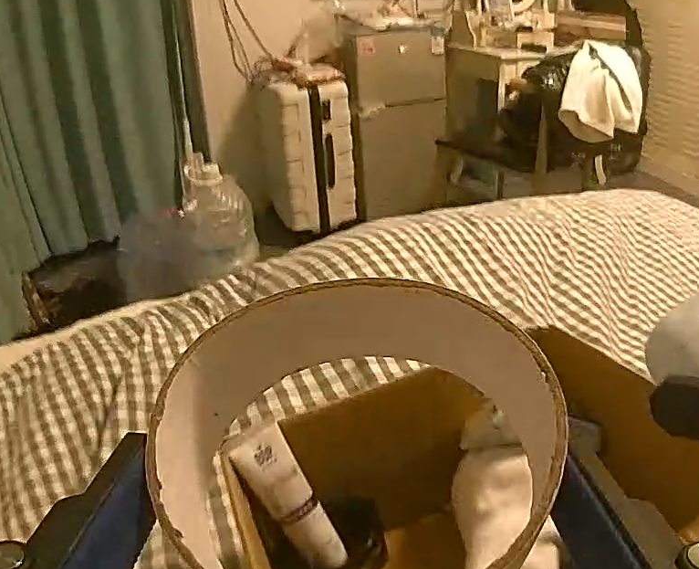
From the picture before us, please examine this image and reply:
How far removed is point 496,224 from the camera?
74.7 centimetres

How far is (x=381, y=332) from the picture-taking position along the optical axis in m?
0.138

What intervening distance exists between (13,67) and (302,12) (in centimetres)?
123.1

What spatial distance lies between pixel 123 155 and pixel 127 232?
0.372 m

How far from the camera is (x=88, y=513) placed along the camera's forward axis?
0.085 metres

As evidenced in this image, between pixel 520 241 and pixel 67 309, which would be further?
pixel 67 309

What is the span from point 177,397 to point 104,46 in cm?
230.2

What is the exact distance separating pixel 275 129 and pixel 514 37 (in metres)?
1.193

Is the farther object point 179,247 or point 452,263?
point 179,247

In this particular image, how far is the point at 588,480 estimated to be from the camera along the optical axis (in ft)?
0.313

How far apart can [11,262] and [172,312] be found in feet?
5.400

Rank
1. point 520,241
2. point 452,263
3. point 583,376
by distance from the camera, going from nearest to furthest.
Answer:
point 583,376 < point 452,263 < point 520,241

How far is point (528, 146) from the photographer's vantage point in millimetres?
1789

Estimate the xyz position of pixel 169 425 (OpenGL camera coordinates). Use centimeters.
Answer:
(-4.0, -3.1, -11.6)

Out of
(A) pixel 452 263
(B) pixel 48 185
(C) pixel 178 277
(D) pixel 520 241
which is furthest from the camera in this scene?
(B) pixel 48 185

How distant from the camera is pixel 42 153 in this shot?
2.063 m

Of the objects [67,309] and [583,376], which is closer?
[583,376]

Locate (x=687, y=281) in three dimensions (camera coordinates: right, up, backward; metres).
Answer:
(0.479, 0.006, -0.696)

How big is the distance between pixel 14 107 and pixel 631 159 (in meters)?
2.988

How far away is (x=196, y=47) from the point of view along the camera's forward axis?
212.5cm

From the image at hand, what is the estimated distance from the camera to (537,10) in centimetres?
248.7

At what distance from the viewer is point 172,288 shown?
1.860m

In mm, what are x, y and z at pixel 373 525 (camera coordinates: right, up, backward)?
(15, -147, -323)
